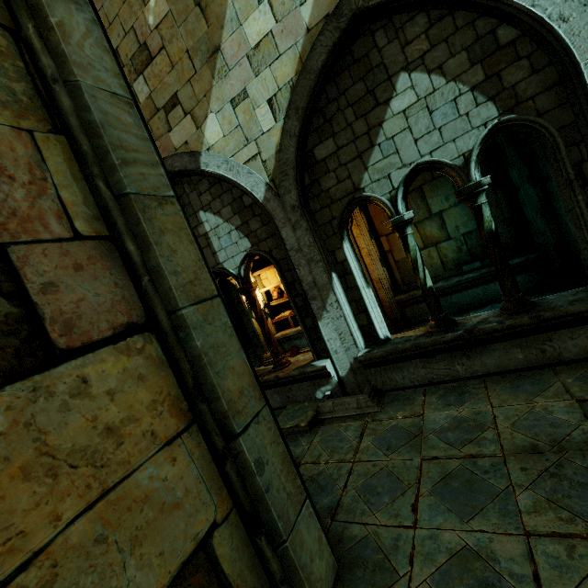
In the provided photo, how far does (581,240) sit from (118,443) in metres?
5.09

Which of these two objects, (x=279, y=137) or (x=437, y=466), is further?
(x=279, y=137)

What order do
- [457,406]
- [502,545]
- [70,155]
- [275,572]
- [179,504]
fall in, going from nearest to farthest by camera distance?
[179,504], [70,155], [275,572], [502,545], [457,406]

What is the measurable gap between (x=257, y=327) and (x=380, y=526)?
7.36 metres

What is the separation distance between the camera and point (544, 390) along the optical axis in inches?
138

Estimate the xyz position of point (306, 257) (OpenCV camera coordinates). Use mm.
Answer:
(214, -627, 5078)

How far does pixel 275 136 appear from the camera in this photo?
4875mm

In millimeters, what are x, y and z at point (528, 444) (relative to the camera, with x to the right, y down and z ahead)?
(2294, 1468, 2873)

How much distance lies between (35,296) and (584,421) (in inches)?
178

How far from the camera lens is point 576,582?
1.81 meters

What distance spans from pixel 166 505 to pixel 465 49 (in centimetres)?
545

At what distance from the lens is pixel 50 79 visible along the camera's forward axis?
1.81 meters

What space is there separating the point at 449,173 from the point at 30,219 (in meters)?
4.45

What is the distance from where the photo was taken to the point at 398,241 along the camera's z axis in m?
7.92

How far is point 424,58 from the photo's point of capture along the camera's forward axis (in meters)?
3.82

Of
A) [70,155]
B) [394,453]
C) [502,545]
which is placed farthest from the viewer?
[394,453]

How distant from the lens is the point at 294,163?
474 centimetres

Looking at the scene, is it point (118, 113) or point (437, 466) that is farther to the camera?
point (437, 466)

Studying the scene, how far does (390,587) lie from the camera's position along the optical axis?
7.20 ft

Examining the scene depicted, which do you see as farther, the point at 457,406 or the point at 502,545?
the point at 457,406

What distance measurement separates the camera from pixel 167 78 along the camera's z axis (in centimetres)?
550

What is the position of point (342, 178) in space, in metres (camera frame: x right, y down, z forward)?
(0.76, -1.81, 4.62)

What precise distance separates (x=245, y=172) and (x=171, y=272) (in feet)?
12.2
